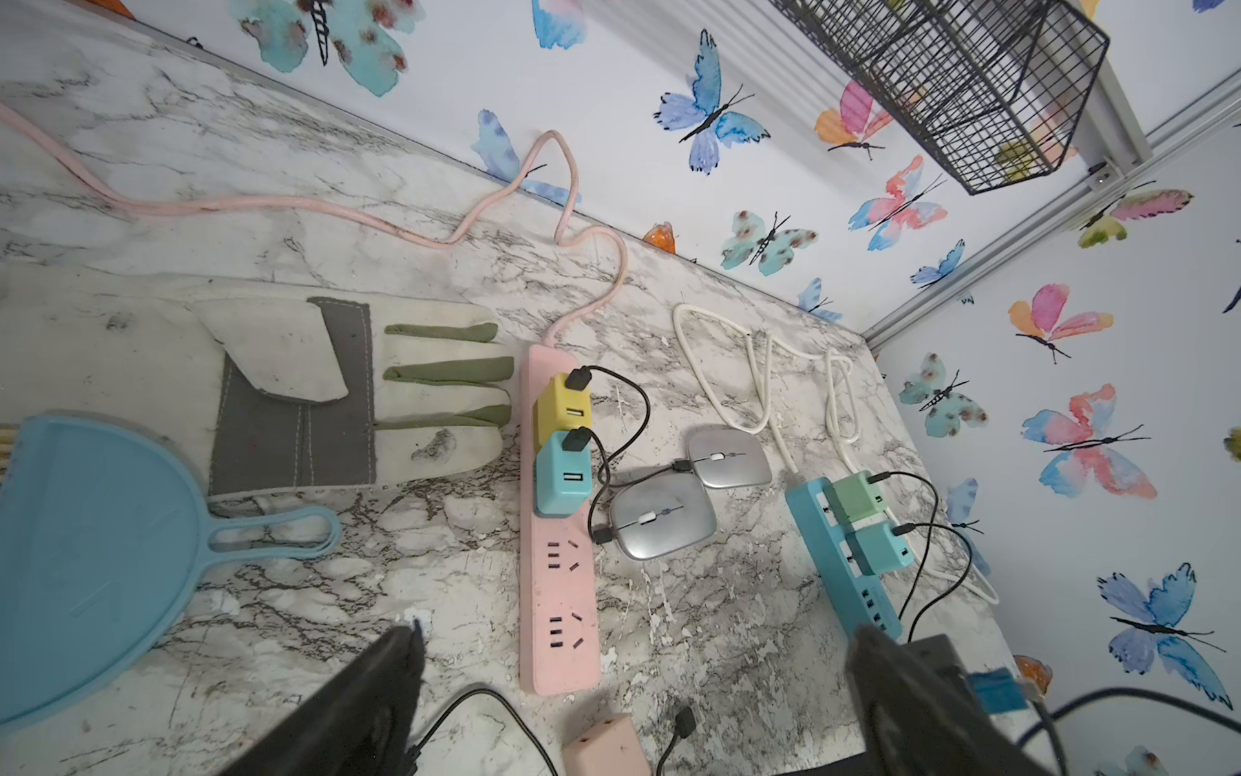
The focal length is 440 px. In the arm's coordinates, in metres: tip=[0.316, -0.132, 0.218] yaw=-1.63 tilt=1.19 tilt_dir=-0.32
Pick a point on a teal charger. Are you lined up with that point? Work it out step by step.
Teal charger: pixel (562, 467)
Going straight down, the gripper lands at: (421, 703)
Gap right in the picture ≈ 0.037 m
Gap up in the picture ≈ 0.109 m
Picture right, in the arm's axes = (cos(yaw), sin(yaw)) = (cos(-1.63), sin(-1.63)) = (-0.059, -0.998)
Picture up, in the arm's axes = (-sin(yaw), cos(yaw)) = (0.998, -0.059)
Move = gap right × picture right + gap up × picture up = 0.037 × (-0.059, -0.998) + 0.109 × (0.998, -0.059) = (0.107, -0.043) m
Target = tip + move = (0.316, -0.132) + (0.107, -0.043) = (0.423, -0.175) m
Distance to move = √(0.107² + (-0.043)²) = 0.115 m
Lined up (within 0.02 m)? 0.115 ≥ 0.02, so no
